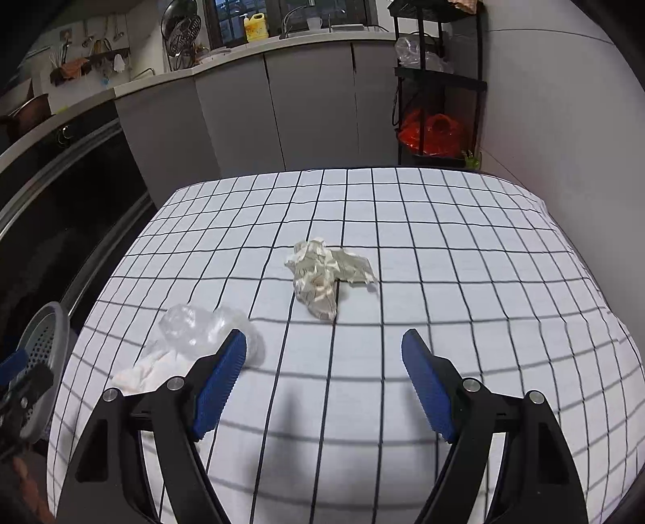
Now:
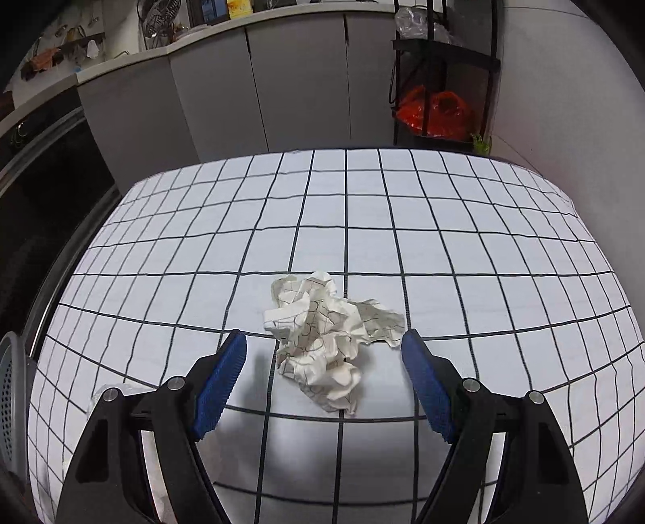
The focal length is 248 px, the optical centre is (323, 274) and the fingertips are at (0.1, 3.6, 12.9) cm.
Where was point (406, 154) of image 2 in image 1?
[393, 170]
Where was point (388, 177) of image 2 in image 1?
[376, 188]
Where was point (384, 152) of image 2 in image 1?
[376, 170]
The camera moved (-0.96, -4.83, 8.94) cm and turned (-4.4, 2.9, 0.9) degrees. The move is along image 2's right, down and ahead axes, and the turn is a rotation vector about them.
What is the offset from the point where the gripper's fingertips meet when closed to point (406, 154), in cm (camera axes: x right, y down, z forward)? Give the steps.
Match in image 1: (393, 170)
Lens distortion: too large to triangulate
Depth ~ 26.2 cm
Right of the camera ~ 10.0 cm
Down from the camera ~ -14.6 cm
Offset = (right, down, depth) - fingertips = (10.0, -14.6, 26.2) - (0.1, 3.6, 12.9) = (9.9, -18.2, 13.3) cm
Between the fingers? no
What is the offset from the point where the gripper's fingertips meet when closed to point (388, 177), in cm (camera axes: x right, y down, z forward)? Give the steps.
Match in image 1: (376, 188)
Lens distortion: small
Without the rotation = (376, 188) rotated by (4.4, -2.9, -0.9) degrees = (363, 166)
Shift in x = 363 - 388 = -25 px
Pixels from centre = 363 - 323 = 40 px
Depth = (focal length * move right - pixels from centre * move ahead) / shift = (248 * (-0.96) - 40 * 8.94) / (-25) = (-238.08 - 357.6) / (-25) = -595.68 / (-25) = 23.8 cm
Right of the camera ~ 6.7 cm
Down from the camera ~ -10.1 cm
Offset = (right, down, depth) - fingertips = (6.7, -10.1, 23.8) - (0.1, 3.6, 12.9) = (6.6, -13.7, 10.9) cm
Between the fingers? no
